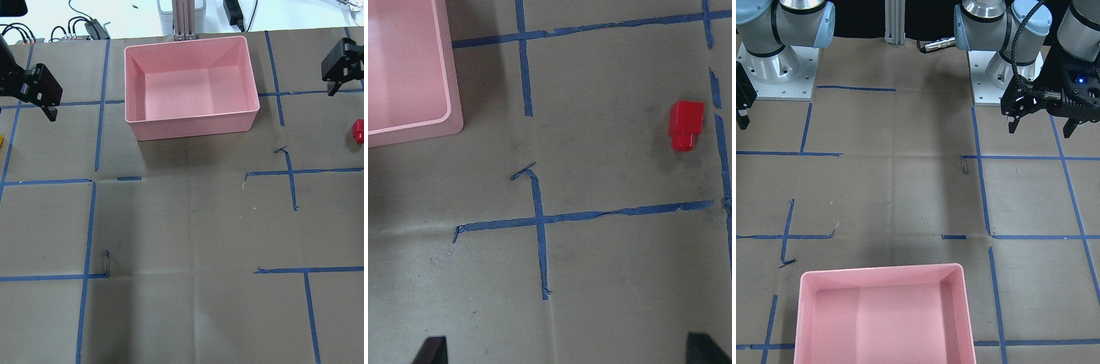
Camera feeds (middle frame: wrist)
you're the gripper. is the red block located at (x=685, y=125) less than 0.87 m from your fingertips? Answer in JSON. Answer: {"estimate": true}
